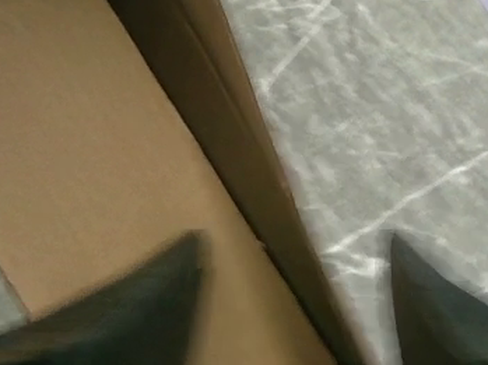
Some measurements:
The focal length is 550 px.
Lateral offset, tool tip to the cardboard at (59,144)?
A) 5.9 centimetres left
B) 5.9 centimetres right
A)
What's the camera depth reading for the cardboard at (59,144)?
A) 13.9 centimetres
B) 6.7 centimetres
A)
